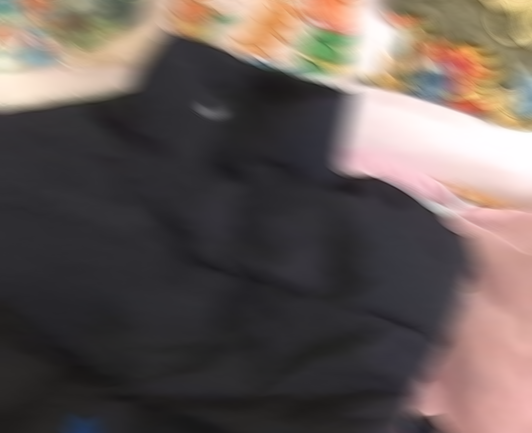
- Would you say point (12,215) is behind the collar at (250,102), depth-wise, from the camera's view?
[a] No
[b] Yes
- a
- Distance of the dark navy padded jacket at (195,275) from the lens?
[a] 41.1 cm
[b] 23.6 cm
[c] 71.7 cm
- b
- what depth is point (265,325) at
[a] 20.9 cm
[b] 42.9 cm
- a
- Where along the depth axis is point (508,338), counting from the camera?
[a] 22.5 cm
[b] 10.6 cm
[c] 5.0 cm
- a
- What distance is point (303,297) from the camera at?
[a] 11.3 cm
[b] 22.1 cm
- b
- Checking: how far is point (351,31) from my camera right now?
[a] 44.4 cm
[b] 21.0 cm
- a
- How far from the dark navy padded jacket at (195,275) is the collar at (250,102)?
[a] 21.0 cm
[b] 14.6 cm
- a
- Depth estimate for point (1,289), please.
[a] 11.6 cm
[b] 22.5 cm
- b
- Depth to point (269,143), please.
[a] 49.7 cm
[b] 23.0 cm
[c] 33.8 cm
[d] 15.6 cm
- c
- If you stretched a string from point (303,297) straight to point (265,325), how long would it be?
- 2.9 cm
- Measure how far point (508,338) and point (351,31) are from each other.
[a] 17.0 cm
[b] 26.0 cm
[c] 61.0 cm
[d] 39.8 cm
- d
